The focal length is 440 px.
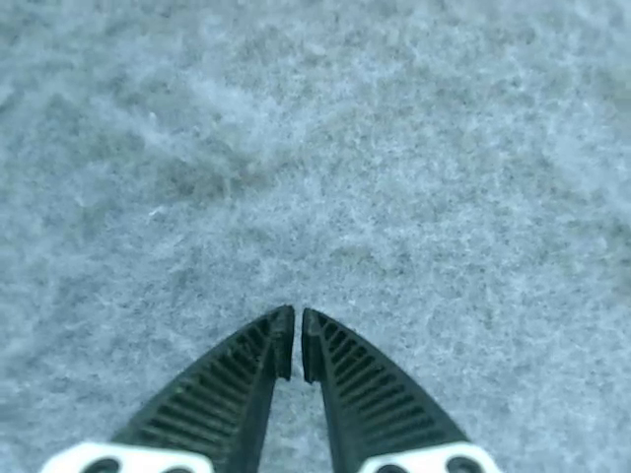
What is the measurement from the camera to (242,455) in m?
0.081

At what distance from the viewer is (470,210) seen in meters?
0.138

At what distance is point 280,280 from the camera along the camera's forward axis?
0.136m

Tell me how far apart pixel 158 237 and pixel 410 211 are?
8.0cm

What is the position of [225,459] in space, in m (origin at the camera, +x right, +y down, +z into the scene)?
(-0.017, 0.038, 0.076)

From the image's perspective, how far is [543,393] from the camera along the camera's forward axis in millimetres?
129

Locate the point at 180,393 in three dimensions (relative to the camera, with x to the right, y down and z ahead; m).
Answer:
(-0.029, 0.031, 0.089)

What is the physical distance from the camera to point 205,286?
5.39 inches

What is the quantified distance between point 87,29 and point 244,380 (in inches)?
5.18

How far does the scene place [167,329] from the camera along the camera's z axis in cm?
13.5

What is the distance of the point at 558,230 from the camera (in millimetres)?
136

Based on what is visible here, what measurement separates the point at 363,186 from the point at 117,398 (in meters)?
0.098

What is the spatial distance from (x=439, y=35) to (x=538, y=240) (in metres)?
0.073

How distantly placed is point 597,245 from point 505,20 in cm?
7.8

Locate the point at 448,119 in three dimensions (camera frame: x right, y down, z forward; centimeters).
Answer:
(3.9, -3.7, 14.2)

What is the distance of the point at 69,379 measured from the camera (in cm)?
13.4

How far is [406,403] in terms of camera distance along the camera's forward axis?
0.090 m

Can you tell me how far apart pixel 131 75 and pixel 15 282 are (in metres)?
0.076
